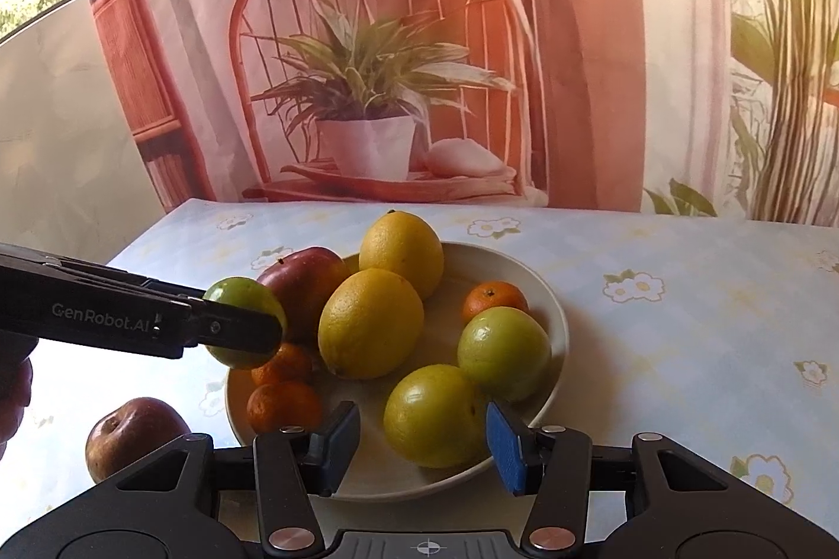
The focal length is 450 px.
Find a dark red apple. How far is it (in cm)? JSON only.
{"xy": [142, 424], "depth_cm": 17.9}
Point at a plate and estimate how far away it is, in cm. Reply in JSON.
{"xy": [379, 475], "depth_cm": 20.0}
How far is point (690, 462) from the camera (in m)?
0.074
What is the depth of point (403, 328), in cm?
22.6
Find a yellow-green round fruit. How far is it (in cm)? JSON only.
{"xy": [435, 414], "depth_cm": 17.6}
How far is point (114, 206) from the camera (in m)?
0.860
